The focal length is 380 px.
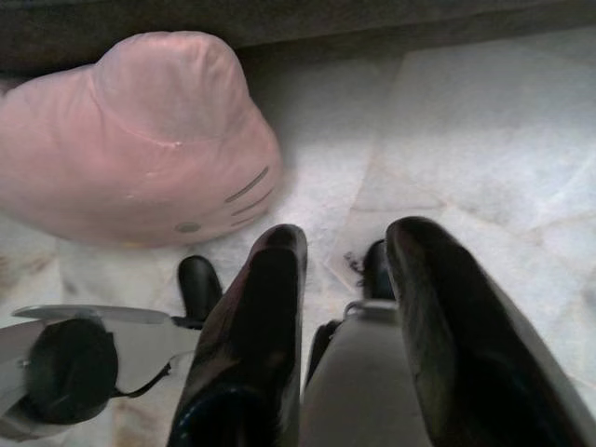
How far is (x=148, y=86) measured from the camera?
13.12 inches

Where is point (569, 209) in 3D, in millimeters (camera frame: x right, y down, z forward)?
(431, -11, 594)

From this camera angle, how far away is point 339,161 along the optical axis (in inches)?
24.79

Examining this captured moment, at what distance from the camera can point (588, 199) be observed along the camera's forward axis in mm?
590

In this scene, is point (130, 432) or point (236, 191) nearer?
point (236, 191)

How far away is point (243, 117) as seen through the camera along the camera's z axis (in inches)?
16.57

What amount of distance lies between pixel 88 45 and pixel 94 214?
196 mm

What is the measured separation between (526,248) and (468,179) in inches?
5.70

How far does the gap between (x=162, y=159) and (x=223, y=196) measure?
102 millimetres

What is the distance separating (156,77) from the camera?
330mm

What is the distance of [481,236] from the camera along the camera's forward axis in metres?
0.61

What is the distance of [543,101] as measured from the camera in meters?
0.59

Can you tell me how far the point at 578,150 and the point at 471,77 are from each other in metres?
0.20

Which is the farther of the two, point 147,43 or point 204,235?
point 204,235

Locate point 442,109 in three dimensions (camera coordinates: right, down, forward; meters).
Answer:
(0.234, -0.172, 0.606)

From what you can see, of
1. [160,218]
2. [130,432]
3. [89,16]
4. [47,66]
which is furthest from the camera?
[130,432]

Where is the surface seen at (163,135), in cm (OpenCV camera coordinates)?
(-13.1, -7.9, 37.0)

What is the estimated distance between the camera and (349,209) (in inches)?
24.79

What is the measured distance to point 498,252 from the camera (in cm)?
60.8

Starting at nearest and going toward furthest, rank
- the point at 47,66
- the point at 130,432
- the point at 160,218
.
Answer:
1. the point at 47,66
2. the point at 160,218
3. the point at 130,432

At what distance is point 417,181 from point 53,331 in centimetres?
52.4

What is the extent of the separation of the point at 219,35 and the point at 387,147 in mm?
358

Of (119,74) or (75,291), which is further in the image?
(75,291)
